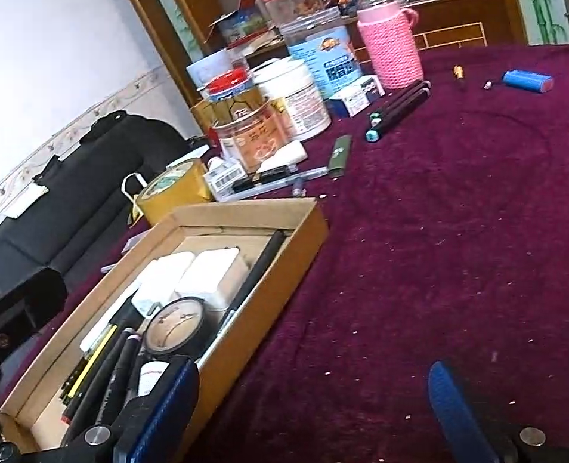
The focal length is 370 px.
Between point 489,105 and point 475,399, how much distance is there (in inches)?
16.63

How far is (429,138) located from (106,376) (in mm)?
395

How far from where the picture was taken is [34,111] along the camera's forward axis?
1.275 meters

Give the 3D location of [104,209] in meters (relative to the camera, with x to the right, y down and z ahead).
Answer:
(-0.693, -0.093, 1.286)

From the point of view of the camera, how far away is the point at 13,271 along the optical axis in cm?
98.8

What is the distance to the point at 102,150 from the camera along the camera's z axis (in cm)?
135.8

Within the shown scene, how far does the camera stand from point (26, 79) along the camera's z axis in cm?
122.7

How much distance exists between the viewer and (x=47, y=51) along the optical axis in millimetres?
1292

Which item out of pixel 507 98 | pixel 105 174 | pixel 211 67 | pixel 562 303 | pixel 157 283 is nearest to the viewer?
pixel 562 303

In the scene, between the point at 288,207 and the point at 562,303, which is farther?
the point at 288,207

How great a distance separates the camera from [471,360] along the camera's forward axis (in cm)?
16.6

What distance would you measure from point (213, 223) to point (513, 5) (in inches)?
46.82

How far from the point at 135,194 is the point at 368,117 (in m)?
0.861

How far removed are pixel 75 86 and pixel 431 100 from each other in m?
1.625

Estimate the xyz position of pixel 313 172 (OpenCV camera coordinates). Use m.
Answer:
(0.032, -0.066, 0.405)

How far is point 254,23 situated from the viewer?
1.314 metres

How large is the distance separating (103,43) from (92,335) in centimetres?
178.9

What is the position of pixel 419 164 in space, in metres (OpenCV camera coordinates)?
(0.131, -0.067, 0.340)

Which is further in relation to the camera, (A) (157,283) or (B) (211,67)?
(B) (211,67)

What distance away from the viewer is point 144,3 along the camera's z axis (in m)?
1.445

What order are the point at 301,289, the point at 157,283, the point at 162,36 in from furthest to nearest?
1. the point at 162,36
2. the point at 157,283
3. the point at 301,289

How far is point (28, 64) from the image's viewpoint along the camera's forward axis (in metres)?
1.224

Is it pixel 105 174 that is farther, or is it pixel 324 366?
pixel 105 174
